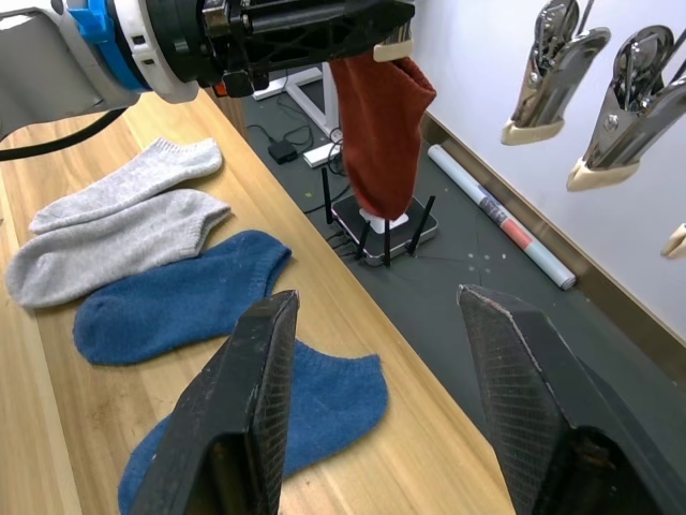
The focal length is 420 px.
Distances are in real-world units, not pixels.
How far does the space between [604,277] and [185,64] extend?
112.9 cm

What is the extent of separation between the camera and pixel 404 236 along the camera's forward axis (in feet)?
3.820

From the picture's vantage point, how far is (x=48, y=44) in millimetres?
191

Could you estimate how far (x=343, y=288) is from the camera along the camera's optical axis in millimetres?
355

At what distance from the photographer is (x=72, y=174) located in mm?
453

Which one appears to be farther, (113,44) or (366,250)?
(366,250)

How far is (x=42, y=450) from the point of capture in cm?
28.6

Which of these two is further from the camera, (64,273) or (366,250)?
(366,250)

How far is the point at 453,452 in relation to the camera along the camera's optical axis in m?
0.276

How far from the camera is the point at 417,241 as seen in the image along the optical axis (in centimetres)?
115.0

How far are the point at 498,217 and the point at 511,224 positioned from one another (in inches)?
1.72

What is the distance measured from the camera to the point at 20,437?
29.0 centimetres

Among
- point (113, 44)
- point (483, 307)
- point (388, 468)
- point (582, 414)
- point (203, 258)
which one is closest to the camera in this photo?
point (582, 414)

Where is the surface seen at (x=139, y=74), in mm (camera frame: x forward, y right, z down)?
(212, -104, -93)

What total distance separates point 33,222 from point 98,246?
2.61 inches

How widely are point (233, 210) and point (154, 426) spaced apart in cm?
20.2

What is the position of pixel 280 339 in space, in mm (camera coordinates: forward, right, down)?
(79, -12, 16)

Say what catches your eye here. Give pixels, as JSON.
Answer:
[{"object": "rust-red sock", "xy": [382, 123]}]
